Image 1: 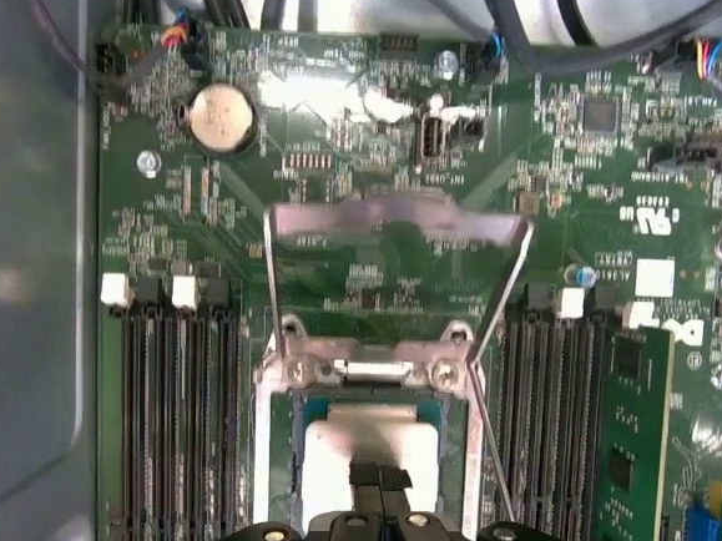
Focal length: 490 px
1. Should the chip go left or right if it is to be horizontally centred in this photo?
left
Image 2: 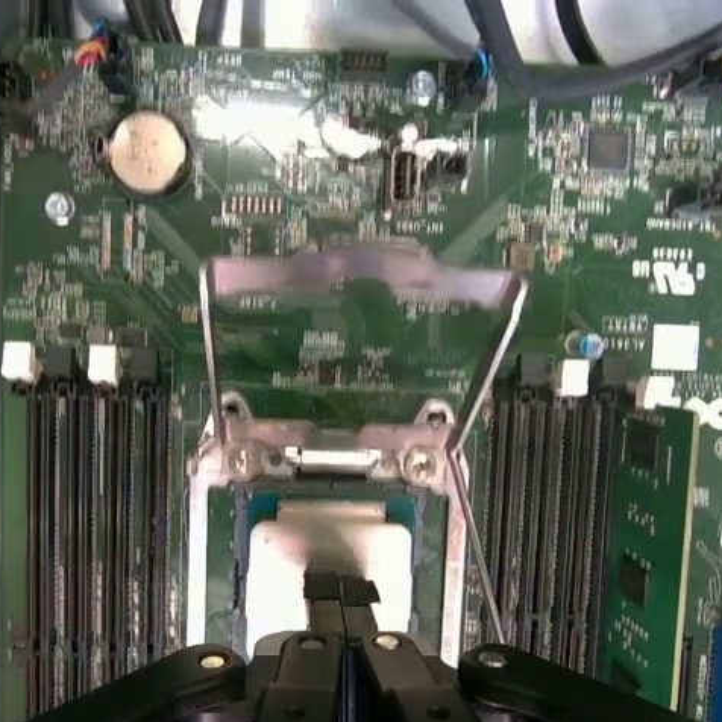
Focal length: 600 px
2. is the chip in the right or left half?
right
